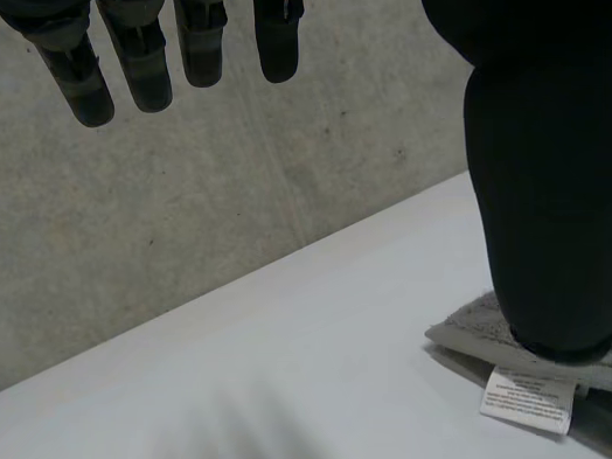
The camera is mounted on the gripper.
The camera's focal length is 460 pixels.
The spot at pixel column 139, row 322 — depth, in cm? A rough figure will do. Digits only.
63
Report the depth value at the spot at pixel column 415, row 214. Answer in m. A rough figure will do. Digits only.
0.68
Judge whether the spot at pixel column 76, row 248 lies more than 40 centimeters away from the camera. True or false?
true
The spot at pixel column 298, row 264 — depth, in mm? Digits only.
647
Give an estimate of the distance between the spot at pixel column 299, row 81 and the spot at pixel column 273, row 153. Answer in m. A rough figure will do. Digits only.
0.12
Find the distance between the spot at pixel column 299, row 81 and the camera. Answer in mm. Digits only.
698
